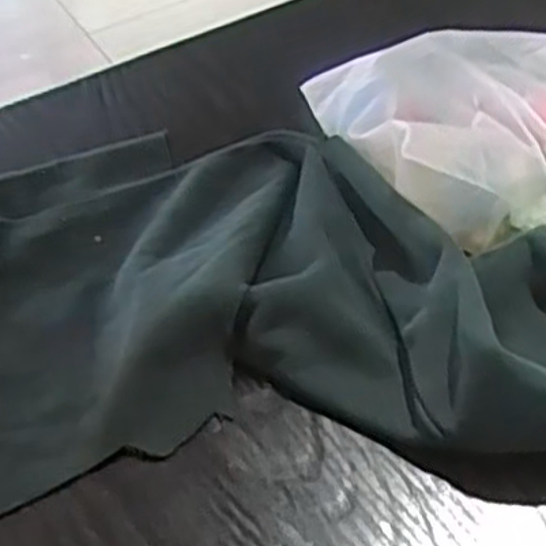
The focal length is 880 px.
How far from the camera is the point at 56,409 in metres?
0.368

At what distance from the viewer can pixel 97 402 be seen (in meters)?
0.368

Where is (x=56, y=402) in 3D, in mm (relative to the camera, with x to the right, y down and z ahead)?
(-89, 53, 370)

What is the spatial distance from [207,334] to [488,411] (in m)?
0.120

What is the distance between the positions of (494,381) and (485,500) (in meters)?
0.054

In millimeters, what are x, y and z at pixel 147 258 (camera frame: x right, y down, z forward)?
(-57, -7, 409)

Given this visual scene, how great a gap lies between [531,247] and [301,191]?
0.372ft

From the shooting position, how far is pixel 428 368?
0.343 m

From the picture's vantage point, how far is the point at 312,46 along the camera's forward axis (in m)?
0.550

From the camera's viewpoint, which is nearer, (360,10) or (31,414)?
(31,414)

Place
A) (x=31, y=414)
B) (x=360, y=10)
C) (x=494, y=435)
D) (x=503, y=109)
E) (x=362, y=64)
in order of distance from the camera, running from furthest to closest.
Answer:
1. (x=360, y=10)
2. (x=362, y=64)
3. (x=503, y=109)
4. (x=31, y=414)
5. (x=494, y=435)

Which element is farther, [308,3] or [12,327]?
[308,3]

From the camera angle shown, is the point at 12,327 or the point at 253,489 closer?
the point at 253,489

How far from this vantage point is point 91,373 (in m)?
0.377

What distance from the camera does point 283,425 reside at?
1.192ft

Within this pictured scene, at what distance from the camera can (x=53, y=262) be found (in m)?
0.419

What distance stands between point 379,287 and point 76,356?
13.4 cm

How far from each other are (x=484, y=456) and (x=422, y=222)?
0.335ft

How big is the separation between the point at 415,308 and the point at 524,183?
86 mm

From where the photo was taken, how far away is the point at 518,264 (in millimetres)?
373

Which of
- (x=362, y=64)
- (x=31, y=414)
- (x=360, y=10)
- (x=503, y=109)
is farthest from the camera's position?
(x=360, y=10)

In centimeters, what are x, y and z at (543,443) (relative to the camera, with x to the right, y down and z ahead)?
(10.4, 6.6, 33.3)

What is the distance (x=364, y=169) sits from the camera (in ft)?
1.388
